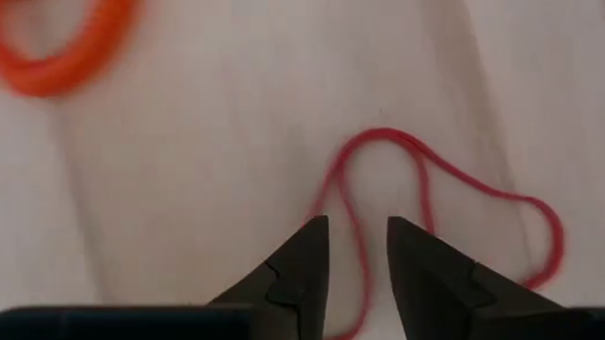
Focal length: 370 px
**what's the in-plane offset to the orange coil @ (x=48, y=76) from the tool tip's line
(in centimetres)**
9.6 cm to the left, 4.4 cm up

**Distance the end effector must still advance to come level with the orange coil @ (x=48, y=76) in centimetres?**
approx. 2.0 cm

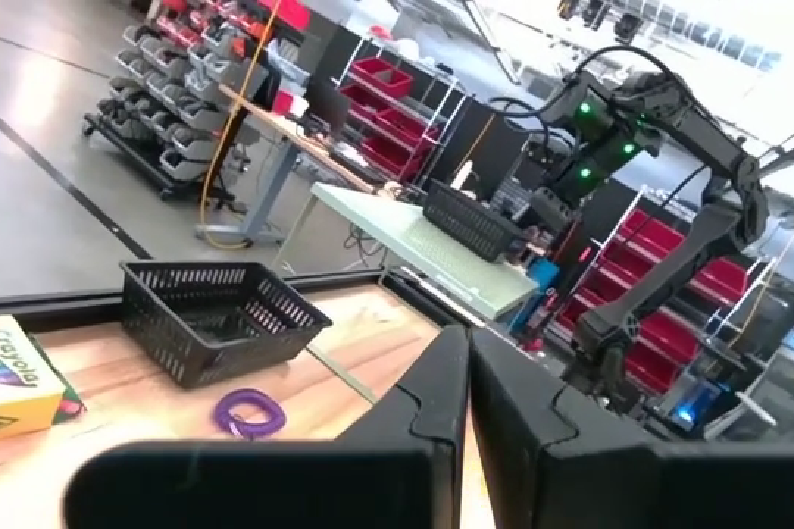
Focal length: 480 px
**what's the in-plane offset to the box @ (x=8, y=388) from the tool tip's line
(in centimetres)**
23.0 cm to the left, 8.8 cm down

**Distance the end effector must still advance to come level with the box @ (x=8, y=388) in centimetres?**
approx. 11.4 cm

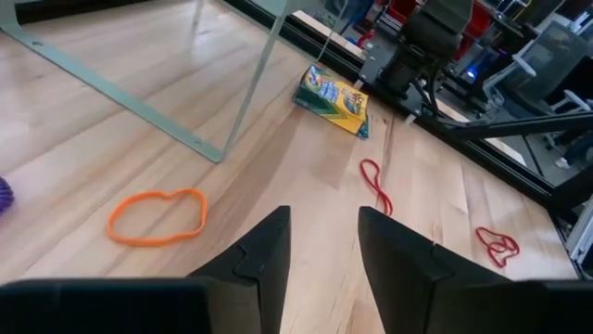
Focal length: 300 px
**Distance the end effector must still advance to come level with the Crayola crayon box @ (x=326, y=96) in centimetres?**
approx. 31.3 cm

